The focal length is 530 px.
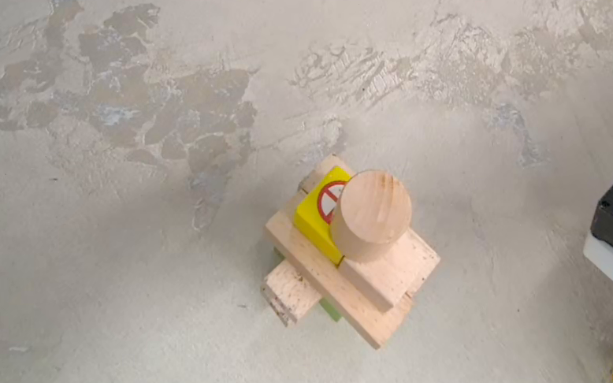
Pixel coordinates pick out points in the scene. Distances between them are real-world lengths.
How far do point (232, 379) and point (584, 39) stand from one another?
38.5cm

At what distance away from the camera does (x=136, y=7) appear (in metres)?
0.416

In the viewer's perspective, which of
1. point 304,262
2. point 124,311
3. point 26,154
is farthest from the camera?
point 26,154

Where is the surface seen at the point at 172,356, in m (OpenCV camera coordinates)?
(-0.072, 0.086, 0.339)

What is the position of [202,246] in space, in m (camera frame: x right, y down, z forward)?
(-0.061, 0.030, 0.361)

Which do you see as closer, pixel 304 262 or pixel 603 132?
pixel 304 262

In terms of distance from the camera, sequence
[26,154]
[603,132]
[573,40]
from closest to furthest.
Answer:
[26,154]
[603,132]
[573,40]

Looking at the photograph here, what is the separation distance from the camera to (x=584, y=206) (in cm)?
38.3

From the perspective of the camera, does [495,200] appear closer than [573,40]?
Yes

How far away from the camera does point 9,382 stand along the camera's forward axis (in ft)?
1.091

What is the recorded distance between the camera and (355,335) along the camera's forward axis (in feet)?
1.137

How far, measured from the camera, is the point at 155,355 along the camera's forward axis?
0.339 metres

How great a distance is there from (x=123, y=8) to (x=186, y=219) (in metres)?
0.163

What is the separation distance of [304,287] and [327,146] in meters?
0.143

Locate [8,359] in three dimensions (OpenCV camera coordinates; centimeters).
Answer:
(-15.5, 8.2, 33.6)

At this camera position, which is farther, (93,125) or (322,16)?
(322,16)

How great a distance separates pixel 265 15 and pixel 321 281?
0.242m

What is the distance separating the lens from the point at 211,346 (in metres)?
0.341

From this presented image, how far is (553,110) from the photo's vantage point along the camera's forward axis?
1.347 ft

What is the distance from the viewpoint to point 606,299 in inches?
14.19

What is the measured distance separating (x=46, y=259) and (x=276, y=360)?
0.146 m

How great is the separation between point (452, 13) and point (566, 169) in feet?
0.521

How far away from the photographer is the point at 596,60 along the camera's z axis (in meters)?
0.431
